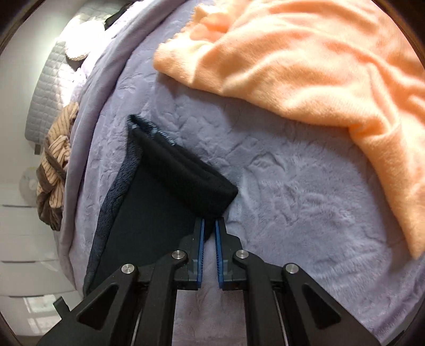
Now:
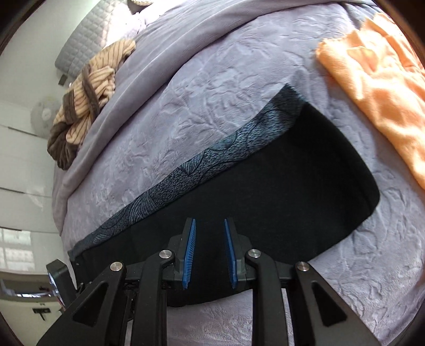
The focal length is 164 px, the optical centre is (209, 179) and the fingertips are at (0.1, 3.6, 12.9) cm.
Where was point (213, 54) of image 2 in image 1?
[109, 106]
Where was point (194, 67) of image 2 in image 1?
[101, 123]
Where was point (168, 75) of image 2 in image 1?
[89, 137]
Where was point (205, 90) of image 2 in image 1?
[106, 142]
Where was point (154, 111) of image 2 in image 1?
[88, 169]
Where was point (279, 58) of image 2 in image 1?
[142, 86]
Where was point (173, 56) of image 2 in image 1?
[86, 121]
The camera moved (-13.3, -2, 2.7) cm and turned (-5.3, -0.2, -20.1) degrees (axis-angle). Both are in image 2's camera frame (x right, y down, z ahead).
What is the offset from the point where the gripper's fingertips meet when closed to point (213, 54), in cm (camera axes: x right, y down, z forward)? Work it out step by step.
Match in image 1: (109, 106)
Lens distortion: too large to triangulate
Depth by eye: about 20.0 cm
Right of the camera: about 0.7 cm
Down from the camera: about -19.4 cm
From the fingertips = (right, down, depth) - fingertips = (0.7, -19.4, 20.0) - (0.1, 3.6, 12.9) = (0.6, -23.0, 7.1) cm
Between the fingers? no
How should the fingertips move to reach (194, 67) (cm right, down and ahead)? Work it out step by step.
Match in image 1: (101, 123)
Lens distortion: too large to triangulate
Depth by eye: about 21.3 cm
Right of the camera: about -2.3 cm
Down from the camera: about -17.6 cm
From the fingertips = (right, down, depth) - fingertips = (-2.3, -17.6, 21.3) - (0.1, 3.6, 12.9) = (-2.4, -21.2, 8.4) cm
Between the fingers? no
